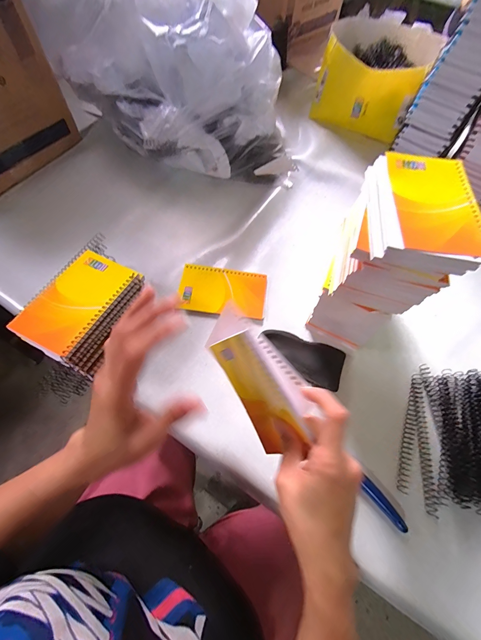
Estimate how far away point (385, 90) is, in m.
0.59
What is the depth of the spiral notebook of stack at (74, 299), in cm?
35.6
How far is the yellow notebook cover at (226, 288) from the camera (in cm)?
45.7
